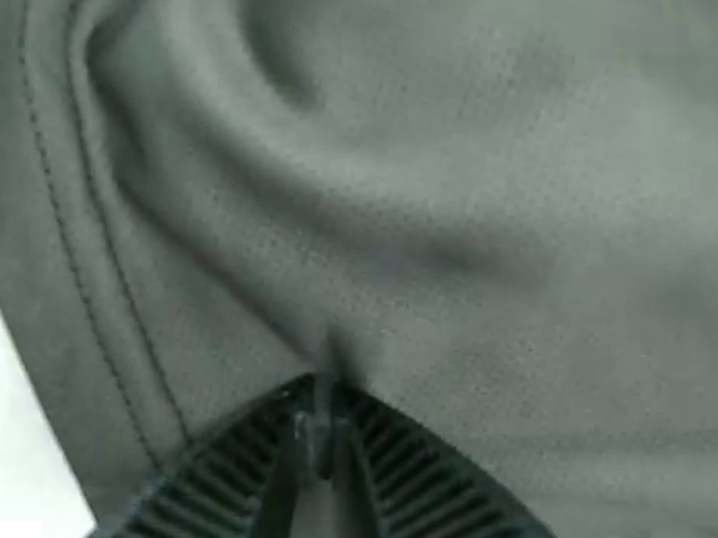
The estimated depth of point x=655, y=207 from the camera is 115 mm.
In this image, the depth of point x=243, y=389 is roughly 126 mm.
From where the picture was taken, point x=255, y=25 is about 114 mm away.
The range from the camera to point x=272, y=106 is 115 mm.
